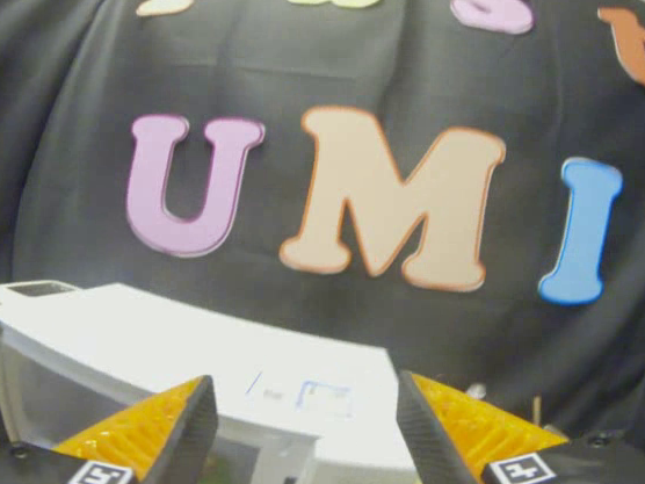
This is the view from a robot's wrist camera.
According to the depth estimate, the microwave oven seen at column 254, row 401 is 28.7 cm from the camera.
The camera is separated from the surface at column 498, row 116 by 63.6 cm.
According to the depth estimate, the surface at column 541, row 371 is 62.8 cm from the camera.
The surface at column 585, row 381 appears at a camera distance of 61.4 cm.
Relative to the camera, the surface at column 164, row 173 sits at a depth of 71.1 cm.
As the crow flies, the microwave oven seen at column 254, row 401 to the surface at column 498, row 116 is 68.8 cm.
